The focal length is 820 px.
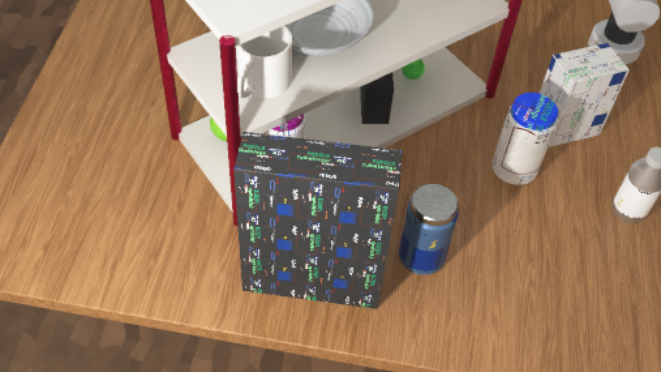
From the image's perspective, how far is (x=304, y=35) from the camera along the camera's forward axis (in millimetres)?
1225

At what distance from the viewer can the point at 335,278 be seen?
3.680 feet

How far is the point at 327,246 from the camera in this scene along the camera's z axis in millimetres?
1061

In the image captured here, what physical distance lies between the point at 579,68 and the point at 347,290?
0.501m

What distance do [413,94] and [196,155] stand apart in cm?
39.2

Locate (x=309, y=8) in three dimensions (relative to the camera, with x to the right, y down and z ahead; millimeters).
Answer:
(-26, -220, 1005)

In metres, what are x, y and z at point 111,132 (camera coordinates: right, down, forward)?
(-0.369, -0.090, 1.351)

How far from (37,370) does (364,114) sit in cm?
97.7

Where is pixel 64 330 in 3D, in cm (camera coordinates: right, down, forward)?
(-60.7, 33.1, 183.8)

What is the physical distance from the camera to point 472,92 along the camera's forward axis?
56.13 inches

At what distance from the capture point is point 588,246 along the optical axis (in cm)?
125.9

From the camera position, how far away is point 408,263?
1197mm

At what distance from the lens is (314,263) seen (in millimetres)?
1097

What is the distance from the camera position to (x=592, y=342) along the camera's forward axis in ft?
3.807

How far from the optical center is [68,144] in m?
1.331
